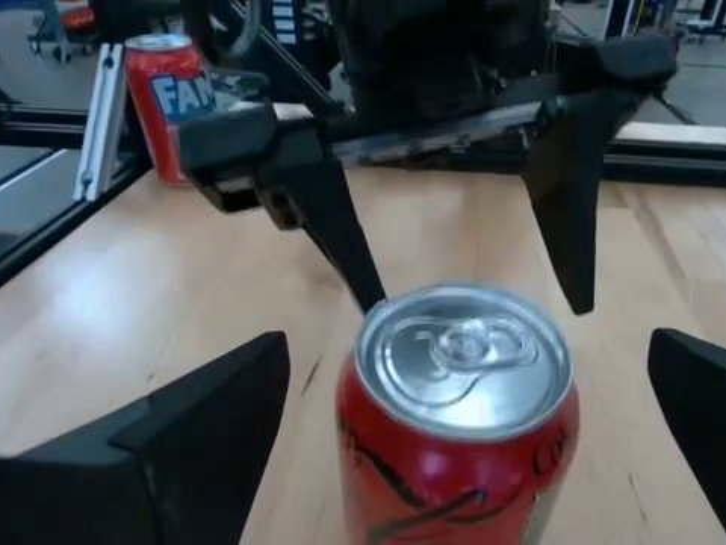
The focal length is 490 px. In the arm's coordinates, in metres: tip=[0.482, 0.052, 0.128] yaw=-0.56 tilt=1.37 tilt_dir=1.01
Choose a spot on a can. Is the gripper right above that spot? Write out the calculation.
Can: at (460, 417)
Going straight down, the gripper lands at: (463, 377)
Offset right in the image ≈ -0.001 m
Offset up in the image ≈ -0.009 m
Image right, in the arm's axes = (cos(yaw), sin(yaw)) = (cos(-0.56), sin(-0.56)) = (0.847, -0.531)
Image up, in the arm's axes = (-sin(yaw), cos(yaw)) = (0.531, 0.847)
Move = offset right × image right + offset up × image up = -0.001 × (0.847, -0.531) + (-0.009) × (0.531, 0.847) = (-0.006, -0.007) m
Goal = tip + move = (0.482, 0.052) + (-0.006, -0.007) = (0.476, 0.045) m
Distance to move = √((-0.006)² + (-0.007)²) = 0.009 m
Lined up (within 0.02 m)? 0.009 < 0.02, so yes
